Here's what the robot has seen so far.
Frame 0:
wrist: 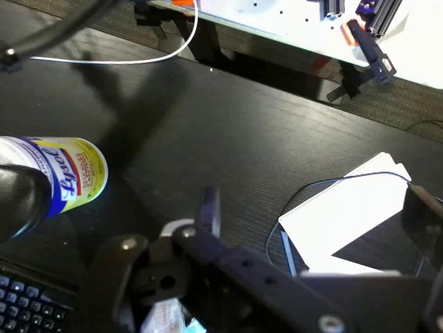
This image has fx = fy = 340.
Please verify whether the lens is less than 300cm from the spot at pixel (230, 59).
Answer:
yes
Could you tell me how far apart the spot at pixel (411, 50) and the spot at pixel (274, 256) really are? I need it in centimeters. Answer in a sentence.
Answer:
I get 40.2cm.
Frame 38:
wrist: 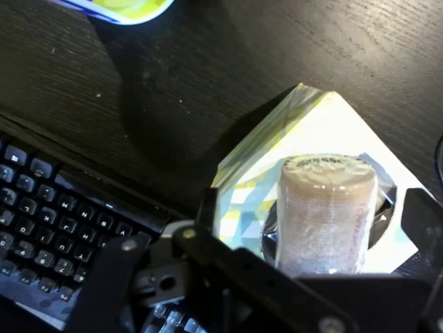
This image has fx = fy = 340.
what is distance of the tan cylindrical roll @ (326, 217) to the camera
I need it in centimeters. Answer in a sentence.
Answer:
I'd say 15.4cm.
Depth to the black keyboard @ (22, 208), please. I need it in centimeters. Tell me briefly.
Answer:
32.3cm.
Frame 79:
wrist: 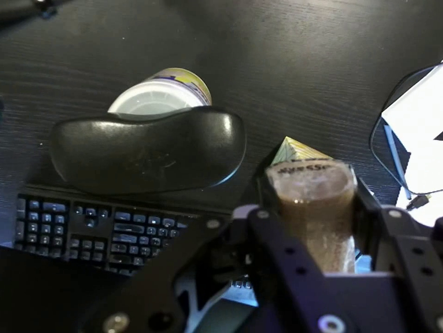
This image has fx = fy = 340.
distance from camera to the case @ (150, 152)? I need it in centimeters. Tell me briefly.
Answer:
Maybe 29.2cm.
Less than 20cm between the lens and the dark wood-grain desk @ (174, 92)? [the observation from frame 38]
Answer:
no
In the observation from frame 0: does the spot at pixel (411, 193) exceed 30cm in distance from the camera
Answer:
no
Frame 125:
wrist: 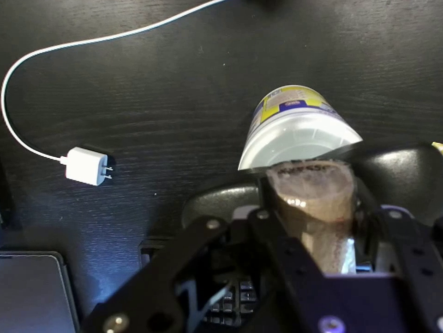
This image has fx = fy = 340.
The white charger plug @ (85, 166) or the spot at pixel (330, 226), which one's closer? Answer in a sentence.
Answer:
The spot at pixel (330, 226) is nearer.
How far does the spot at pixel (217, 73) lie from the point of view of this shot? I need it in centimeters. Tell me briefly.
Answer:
Estimated at 43.2cm.
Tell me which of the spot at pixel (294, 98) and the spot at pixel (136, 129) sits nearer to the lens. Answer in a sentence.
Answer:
It looks like the spot at pixel (294, 98) is nearer.
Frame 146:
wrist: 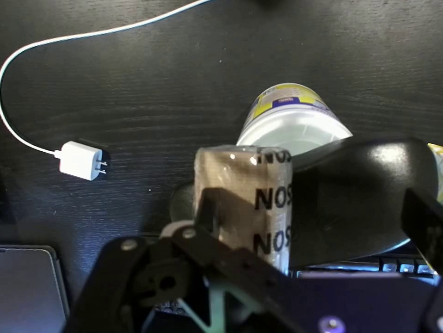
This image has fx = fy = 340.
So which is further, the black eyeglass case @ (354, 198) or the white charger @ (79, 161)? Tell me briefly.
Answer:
the white charger
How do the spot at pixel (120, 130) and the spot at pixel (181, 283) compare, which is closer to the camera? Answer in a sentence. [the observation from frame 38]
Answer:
The spot at pixel (181, 283) is in front.
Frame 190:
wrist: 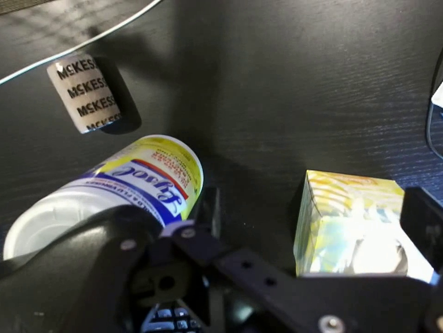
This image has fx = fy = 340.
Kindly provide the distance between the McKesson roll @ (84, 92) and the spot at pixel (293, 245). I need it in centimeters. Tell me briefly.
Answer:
31.0cm or so.
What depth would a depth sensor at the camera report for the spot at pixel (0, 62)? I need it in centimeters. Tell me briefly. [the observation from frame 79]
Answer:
Roughly 51.0cm.
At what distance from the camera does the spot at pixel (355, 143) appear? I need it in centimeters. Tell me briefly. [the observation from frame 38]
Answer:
Estimated at 18.7cm.
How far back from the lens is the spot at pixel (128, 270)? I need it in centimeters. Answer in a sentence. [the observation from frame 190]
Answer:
It's roughly 9.8cm from the lens.
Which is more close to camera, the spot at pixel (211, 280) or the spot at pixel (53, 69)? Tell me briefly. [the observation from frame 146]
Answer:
Looks like the spot at pixel (211, 280).
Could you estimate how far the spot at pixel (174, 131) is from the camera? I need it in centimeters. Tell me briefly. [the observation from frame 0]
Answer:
55.4cm or so.
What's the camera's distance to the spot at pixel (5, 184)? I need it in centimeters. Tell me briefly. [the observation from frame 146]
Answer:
Approximately 53.5cm.
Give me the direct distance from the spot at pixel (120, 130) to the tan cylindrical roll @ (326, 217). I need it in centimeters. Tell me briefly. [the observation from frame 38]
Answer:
Roughly 23.5cm.
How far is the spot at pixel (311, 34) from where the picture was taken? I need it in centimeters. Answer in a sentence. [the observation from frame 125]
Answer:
I'd say 40.0cm.
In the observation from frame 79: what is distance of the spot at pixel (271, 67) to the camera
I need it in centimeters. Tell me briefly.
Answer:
Roughly 52.1cm from the viewpoint.
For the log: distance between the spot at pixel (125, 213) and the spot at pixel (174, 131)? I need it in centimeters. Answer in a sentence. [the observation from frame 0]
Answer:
It comes to 15.5cm.
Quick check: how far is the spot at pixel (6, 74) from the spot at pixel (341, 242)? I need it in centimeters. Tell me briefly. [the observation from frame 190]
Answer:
About 43.4cm.
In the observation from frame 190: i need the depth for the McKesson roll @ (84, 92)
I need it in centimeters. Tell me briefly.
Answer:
Roughly 37.1cm from the viewpoint.
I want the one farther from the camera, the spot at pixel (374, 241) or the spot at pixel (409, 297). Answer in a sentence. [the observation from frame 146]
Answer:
The farther one is the spot at pixel (374, 241).
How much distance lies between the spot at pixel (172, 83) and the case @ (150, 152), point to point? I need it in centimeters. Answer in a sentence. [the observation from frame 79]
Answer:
They're about 8.5cm apart.
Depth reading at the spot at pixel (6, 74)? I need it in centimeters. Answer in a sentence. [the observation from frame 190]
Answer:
The spot at pixel (6, 74) sits about 43.7cm away.
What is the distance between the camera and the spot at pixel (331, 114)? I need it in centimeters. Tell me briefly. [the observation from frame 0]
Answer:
Close to 53.8cm.
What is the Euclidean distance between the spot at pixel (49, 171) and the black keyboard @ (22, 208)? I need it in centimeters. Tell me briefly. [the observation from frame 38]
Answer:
Roughly 4.5cm in a straight line.
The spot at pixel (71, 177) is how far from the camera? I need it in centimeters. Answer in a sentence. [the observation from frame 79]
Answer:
I'd estimate 29.8cm.
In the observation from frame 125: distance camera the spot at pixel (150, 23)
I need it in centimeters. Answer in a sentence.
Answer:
It's 42.5cm away.
